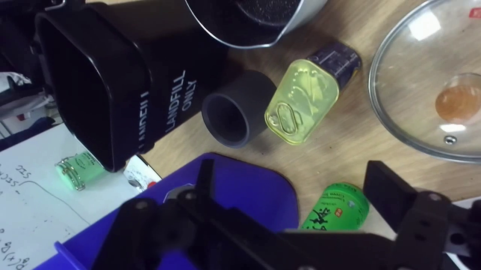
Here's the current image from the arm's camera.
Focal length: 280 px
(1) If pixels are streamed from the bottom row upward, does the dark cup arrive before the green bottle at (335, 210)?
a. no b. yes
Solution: a
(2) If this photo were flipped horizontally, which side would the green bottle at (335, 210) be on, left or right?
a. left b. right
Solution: a
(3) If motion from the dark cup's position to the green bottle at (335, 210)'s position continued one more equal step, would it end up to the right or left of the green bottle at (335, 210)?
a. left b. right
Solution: b
